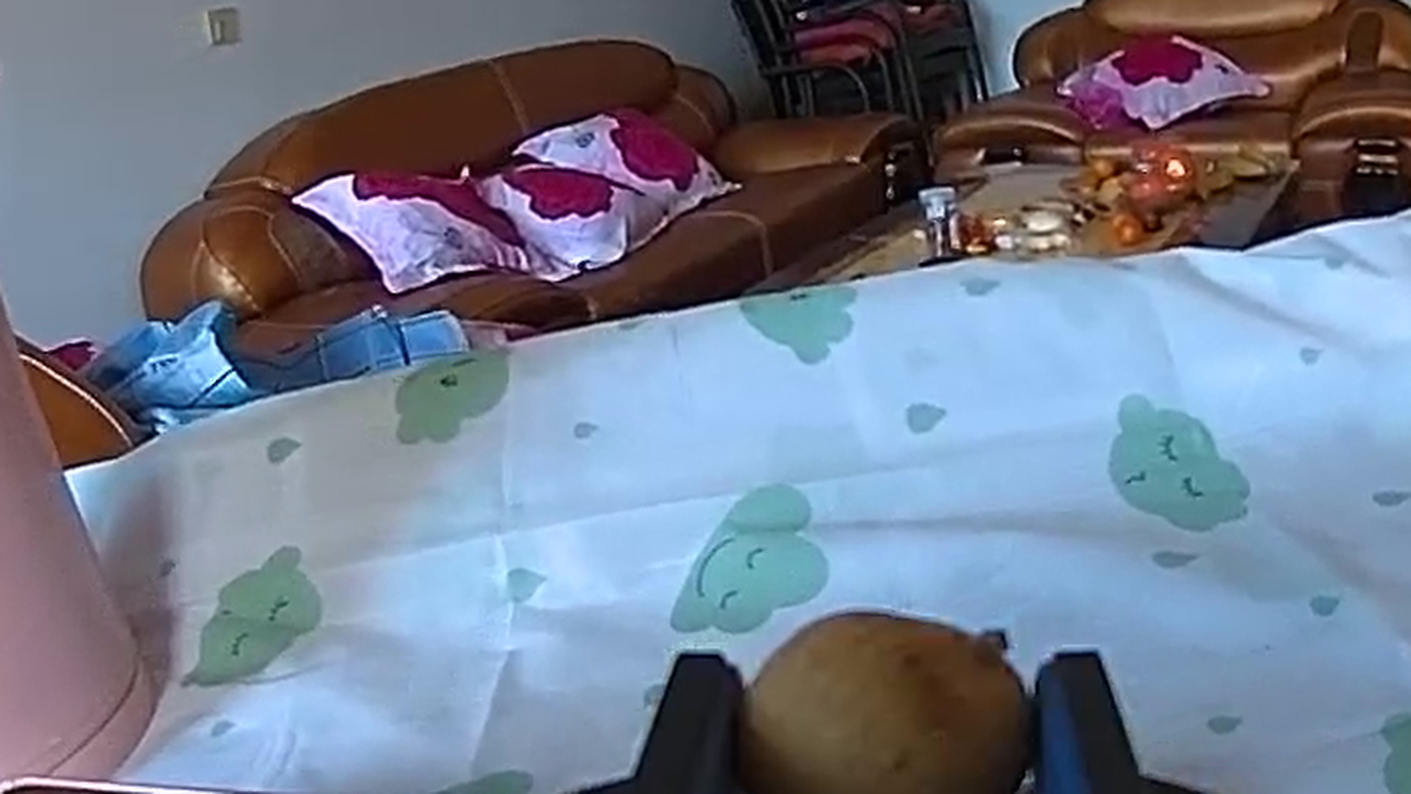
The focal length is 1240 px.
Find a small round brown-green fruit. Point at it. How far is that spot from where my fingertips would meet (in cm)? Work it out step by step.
Where the fingertips would meet: pixel (884, 699), depth ≈ 13.1 cm
Small round brown-green fruit: pixel (881, 732), depth ≈ 10.4 cm
Ahead = object depth − fingertip depth = 10.4 − 13.1 = -2.7 cm
Right of the fingertips ≈ 0.0 cm
Down from the fingertips ≈ -0.4 cm
Total distance = √(ahead² + right² + down²) = √((-2.7)² + 0.0² + (-0.4)²) = 2.7 cm
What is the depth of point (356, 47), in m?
2.948
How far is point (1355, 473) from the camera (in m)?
0.397
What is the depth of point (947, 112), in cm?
418.4
